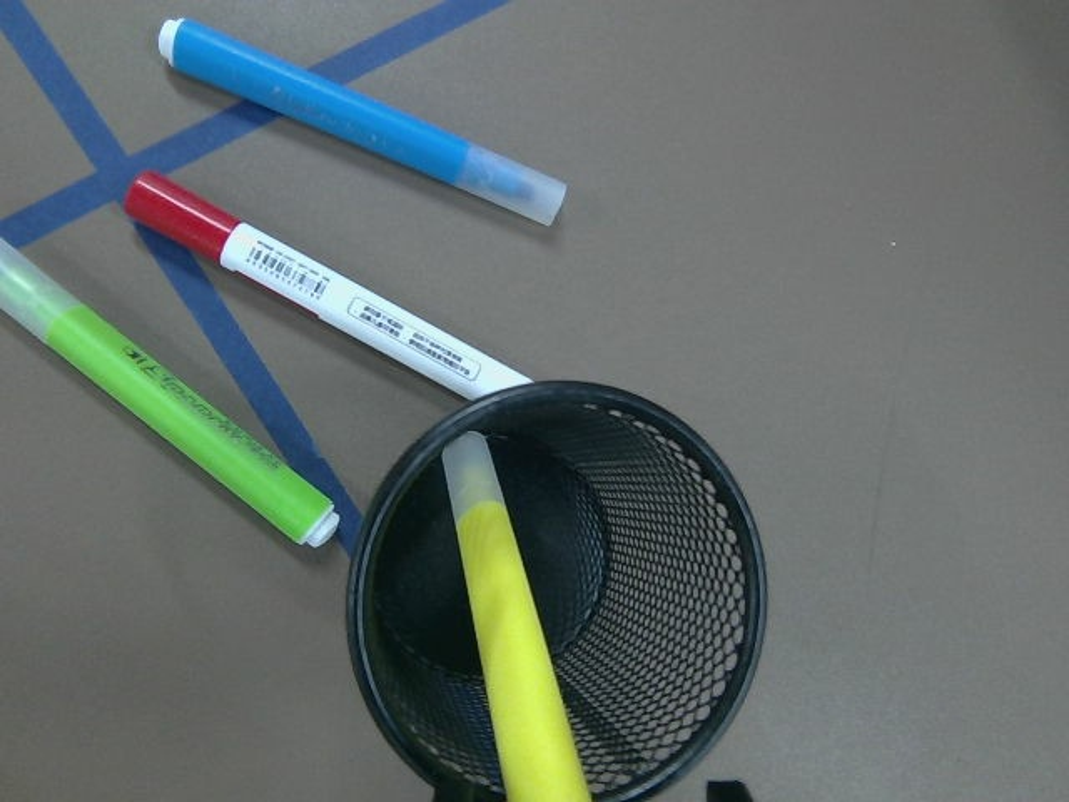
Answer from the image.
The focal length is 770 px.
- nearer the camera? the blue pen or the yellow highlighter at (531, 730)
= yellow highlighter
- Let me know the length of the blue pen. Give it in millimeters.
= 132
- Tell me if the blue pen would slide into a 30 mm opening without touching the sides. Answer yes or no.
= Yes
